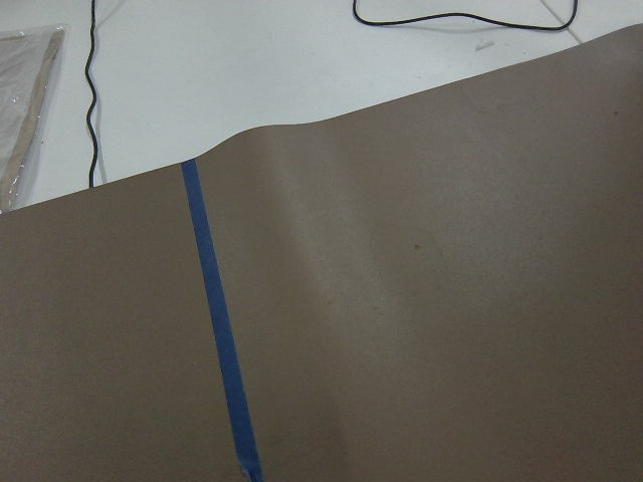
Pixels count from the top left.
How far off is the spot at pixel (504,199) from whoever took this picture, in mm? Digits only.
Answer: 287
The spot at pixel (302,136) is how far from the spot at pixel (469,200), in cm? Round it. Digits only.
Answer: 12
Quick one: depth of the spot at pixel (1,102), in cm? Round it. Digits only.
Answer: 52
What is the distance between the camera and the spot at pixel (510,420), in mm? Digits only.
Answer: 225
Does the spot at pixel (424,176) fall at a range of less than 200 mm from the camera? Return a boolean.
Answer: false
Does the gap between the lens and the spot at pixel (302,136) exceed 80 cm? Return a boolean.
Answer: false
